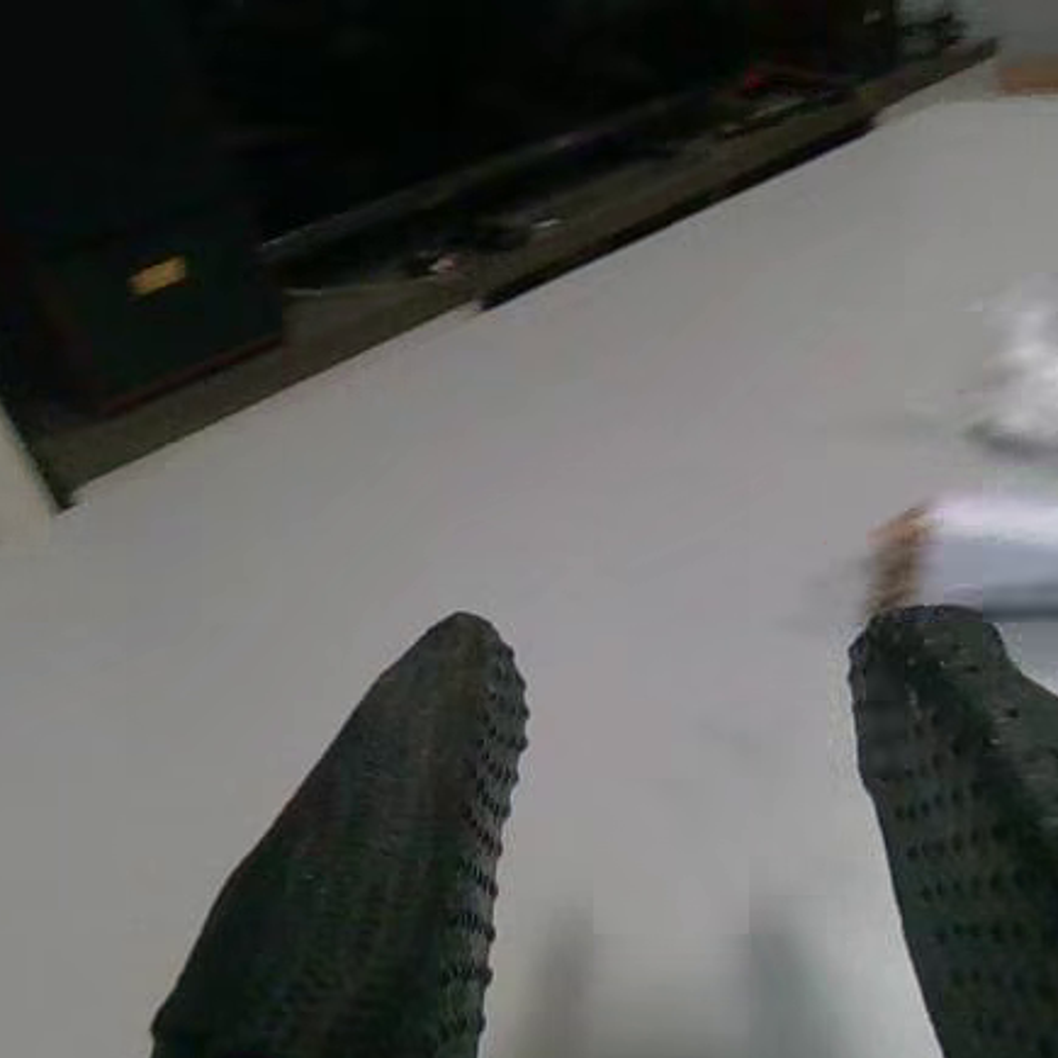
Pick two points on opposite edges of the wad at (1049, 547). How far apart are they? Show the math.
Actual size ≈ 3.4 cm
Endpoints: (1043, 618), (1054, 502)
Size in the image = √((1054 − 1043)² + (618 − 502)²) = 117 px
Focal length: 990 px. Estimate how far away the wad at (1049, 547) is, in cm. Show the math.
Depth = focal length × actual size / size in the image = 990 × 3.4 / 117 = 28.8 cm
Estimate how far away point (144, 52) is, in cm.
82.8
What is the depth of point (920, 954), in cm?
8.7
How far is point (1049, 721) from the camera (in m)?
0.074
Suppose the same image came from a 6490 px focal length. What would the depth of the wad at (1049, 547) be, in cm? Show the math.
Depth = focal length × actual size / size in the image = 6490 × 3.4 / 117 = 188.6 cm
